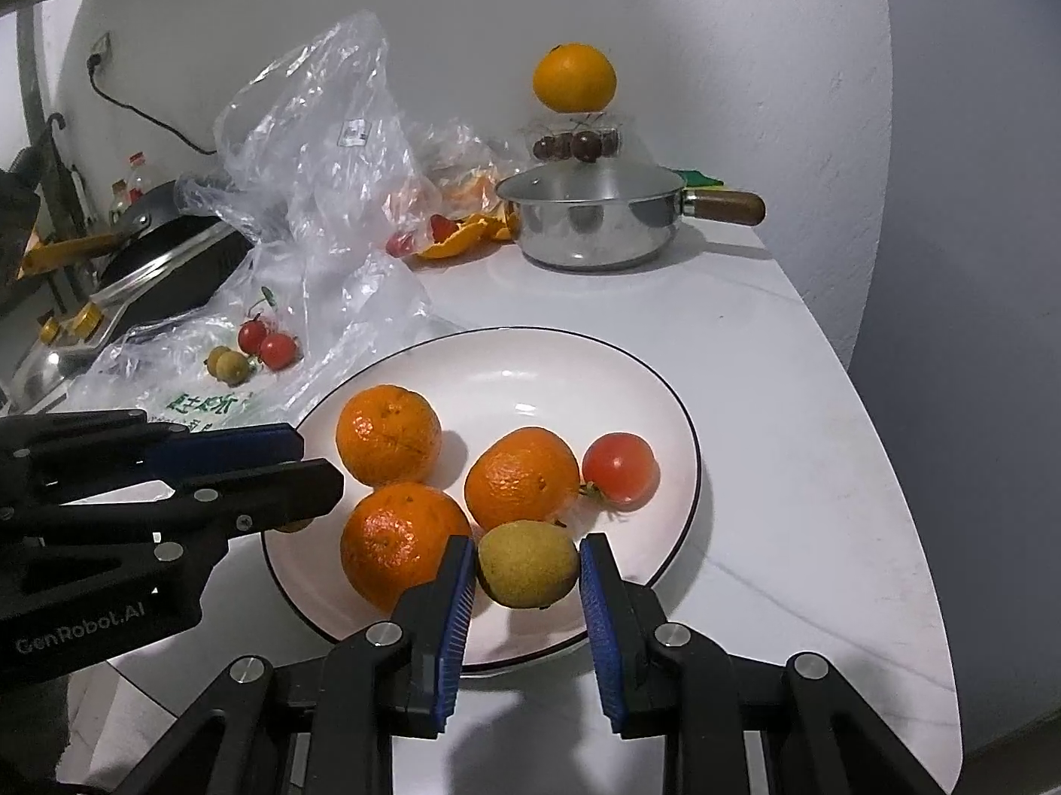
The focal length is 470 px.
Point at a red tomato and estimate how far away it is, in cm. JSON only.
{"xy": [620, 468], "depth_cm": 16.6}
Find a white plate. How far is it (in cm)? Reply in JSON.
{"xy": [533, 362], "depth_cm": 23.6}
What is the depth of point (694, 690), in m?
0.061
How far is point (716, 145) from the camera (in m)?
0.513
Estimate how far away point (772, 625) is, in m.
0.135
